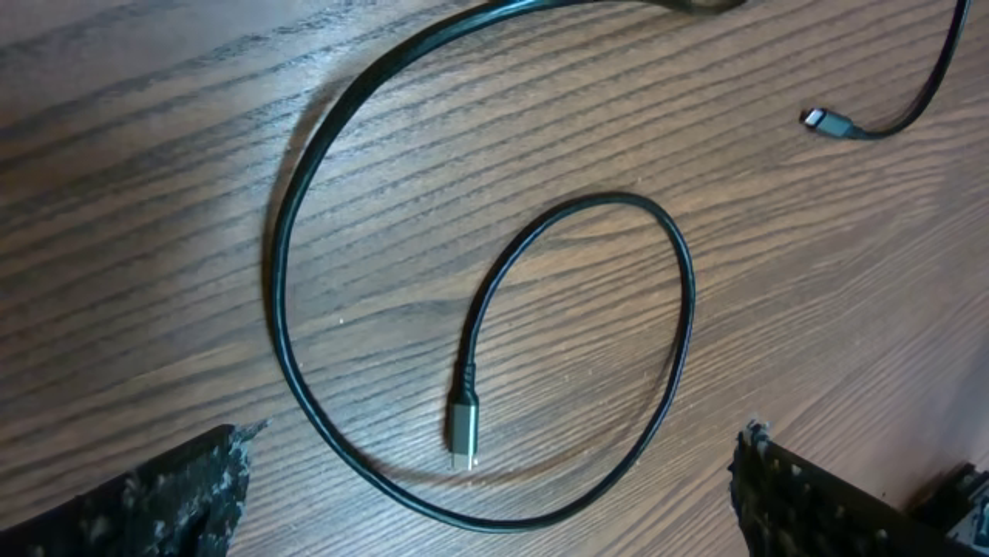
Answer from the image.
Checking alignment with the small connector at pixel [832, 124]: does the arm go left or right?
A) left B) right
B
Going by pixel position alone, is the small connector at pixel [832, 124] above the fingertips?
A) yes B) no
A
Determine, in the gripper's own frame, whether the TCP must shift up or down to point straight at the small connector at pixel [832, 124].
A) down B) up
B
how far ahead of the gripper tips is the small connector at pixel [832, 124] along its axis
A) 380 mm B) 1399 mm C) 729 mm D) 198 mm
D
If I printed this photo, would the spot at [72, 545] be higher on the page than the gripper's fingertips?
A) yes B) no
B
